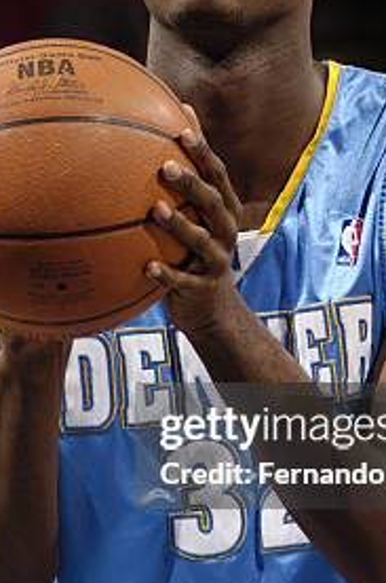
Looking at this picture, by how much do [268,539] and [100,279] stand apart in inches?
39.3

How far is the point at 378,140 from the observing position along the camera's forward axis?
6.01 m

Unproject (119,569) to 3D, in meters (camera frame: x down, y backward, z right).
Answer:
(0.38, -5.69, -0.10)

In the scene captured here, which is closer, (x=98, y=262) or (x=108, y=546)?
(x=98, y=262)

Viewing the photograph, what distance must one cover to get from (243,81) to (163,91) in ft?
3.07

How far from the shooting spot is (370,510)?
5.07m

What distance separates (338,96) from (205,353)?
1447 mm

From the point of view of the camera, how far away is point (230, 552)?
18.4 feet

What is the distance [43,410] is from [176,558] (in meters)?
0.67

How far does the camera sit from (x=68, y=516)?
18.8ft

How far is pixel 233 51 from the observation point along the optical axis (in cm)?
587

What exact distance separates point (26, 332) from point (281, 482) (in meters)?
0.40

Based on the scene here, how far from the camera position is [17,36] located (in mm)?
23743

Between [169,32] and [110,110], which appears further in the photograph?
[169,32]

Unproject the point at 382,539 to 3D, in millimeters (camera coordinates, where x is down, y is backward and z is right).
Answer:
(307, -5089, 235)

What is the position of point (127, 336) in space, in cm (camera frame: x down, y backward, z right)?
(6, -576, -9)

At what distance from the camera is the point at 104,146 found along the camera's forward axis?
474cm

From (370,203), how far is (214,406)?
38 cm

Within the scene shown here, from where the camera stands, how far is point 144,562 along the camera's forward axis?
5671 millimetres

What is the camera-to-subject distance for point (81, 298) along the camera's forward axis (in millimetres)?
4733

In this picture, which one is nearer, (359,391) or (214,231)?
(214,231)
